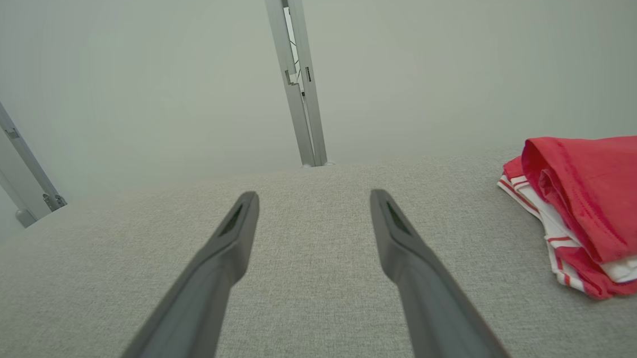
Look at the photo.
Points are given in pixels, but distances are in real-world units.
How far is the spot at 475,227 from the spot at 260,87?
60.8 centimeters

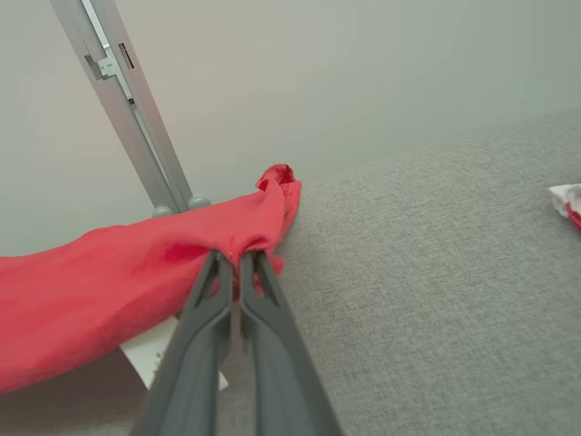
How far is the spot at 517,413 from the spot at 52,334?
18.3 centimeters

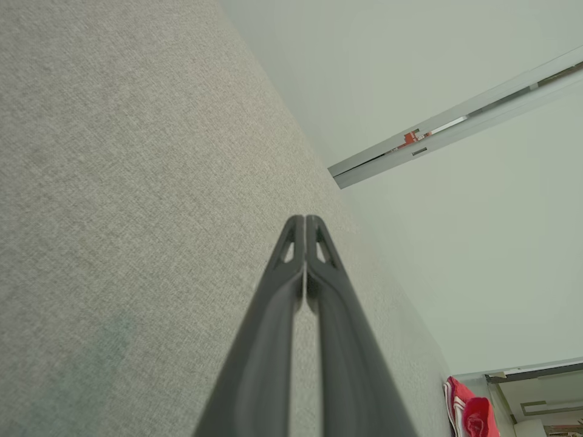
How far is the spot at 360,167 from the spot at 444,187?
22.0 centimeters

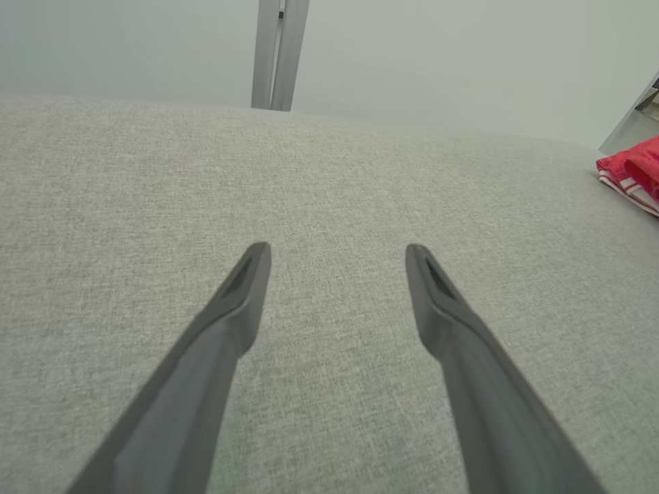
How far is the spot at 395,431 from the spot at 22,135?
27.1 centimeters

